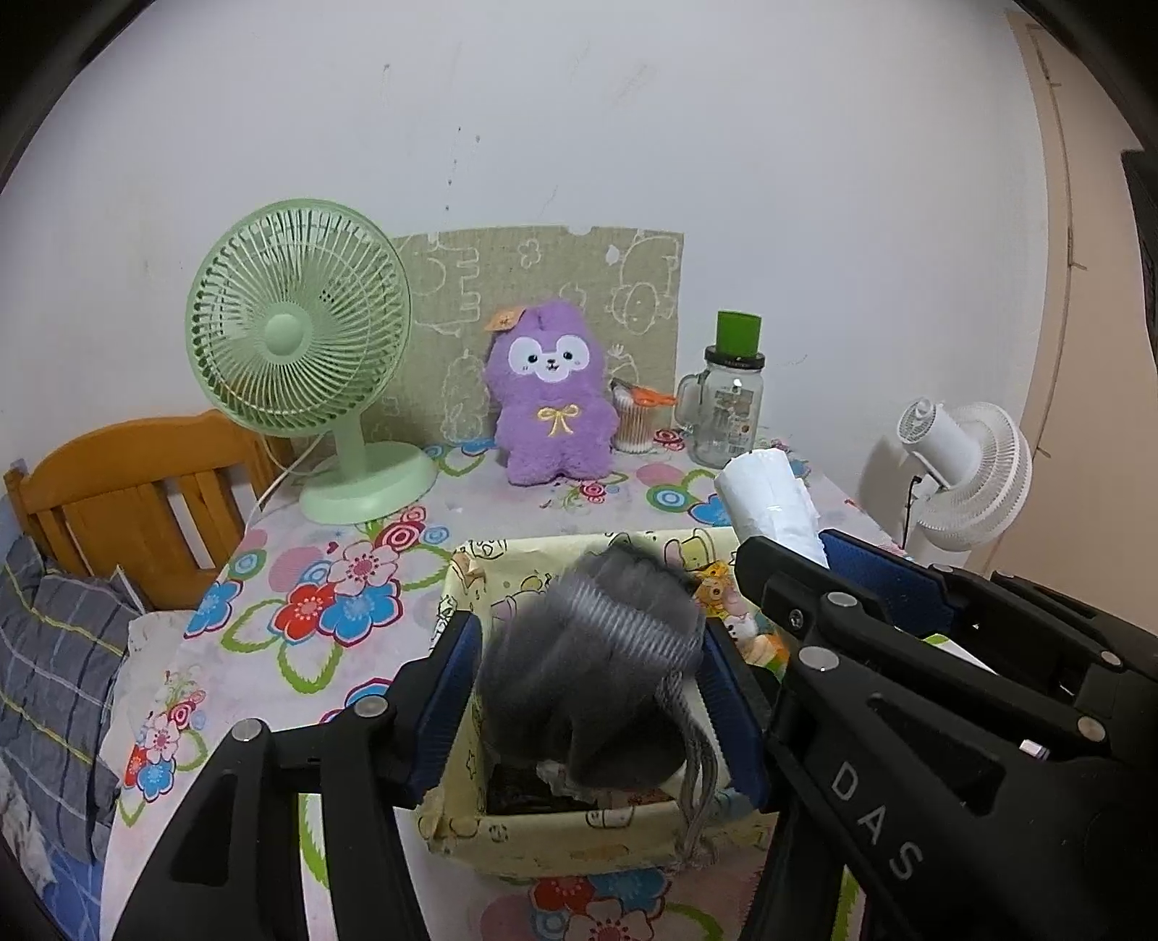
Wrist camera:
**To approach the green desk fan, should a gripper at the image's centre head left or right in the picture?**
left

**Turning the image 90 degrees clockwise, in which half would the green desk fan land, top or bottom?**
top

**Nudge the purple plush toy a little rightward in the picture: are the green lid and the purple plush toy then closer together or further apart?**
closer together

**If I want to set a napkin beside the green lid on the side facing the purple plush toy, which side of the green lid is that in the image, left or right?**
left

